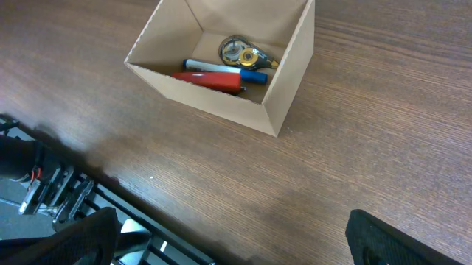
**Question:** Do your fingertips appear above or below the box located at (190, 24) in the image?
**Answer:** Below.

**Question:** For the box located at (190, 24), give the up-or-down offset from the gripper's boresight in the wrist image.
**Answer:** Up 7 cm.

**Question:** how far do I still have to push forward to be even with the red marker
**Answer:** About 25 cm.

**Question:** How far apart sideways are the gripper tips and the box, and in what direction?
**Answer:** Left 7 cm.

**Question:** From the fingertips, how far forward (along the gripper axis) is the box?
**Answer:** About 33 cm.

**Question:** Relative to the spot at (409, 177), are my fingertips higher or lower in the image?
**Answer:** Lower.

